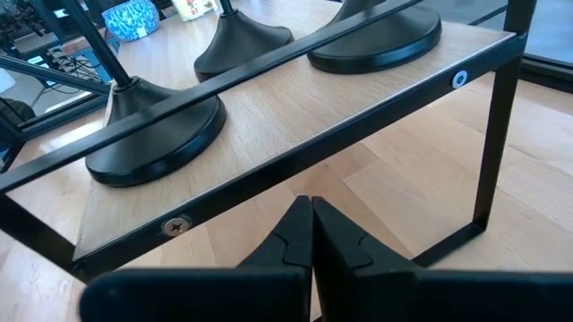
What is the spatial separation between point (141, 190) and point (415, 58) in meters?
0.129

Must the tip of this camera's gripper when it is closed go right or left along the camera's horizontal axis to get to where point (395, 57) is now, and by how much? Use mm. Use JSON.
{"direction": "right", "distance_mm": 37}

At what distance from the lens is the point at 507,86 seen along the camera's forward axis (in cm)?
13.1

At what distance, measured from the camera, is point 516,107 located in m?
0.297

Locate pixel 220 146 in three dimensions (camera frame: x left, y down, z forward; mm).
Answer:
(27, -5, 123)

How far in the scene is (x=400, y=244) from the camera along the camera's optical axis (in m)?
0.224

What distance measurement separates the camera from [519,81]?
1.059ft

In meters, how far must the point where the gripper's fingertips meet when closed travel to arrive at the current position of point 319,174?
0.197

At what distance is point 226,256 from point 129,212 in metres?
0.168

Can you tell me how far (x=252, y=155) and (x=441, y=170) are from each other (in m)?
0.220

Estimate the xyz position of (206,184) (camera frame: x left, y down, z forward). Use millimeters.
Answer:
(29, 9, 107)

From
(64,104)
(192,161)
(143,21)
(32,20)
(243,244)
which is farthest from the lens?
(32,20)

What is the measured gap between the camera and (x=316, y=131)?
112mm

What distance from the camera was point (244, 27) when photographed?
174 mm

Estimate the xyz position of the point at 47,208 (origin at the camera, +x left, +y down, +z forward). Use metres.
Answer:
(0.331, 0.069, 0.401)

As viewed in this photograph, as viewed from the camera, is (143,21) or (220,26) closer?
(220,26)

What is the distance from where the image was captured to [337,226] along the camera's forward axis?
7.9 centimetres

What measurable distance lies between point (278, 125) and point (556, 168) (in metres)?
0.250

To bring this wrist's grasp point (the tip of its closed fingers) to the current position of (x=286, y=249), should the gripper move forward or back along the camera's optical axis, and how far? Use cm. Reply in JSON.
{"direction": "back", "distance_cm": 4.4}

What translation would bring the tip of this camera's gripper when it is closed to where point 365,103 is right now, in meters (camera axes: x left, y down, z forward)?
(-0.021, -0.041, 0.006)

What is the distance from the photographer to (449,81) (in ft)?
0.383

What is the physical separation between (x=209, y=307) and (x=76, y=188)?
1.598 feet

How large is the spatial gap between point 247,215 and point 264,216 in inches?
0.72

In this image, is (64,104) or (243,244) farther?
(64,104)

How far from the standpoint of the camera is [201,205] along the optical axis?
103 millimetres

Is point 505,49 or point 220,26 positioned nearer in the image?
point 505,49

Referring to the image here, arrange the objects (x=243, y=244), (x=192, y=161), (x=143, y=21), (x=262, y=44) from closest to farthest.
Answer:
1. (x=192, y=161)
2. (x=262, y=44)
3. (x=243, y=244)
4. (x=143, y=21)
